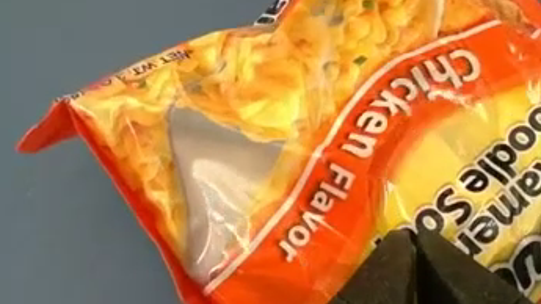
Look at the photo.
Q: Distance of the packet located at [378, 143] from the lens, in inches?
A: Around 4.3 in.
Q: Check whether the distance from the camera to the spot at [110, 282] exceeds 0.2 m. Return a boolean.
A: False
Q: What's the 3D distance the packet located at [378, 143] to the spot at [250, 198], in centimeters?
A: Just about 3.0 cm.
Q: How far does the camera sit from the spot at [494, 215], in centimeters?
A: Roughly 10.3 cm.
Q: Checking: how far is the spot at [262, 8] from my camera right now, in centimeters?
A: That's 17.5 cm.
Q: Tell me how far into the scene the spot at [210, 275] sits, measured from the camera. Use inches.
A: Roughly 4.1 in.
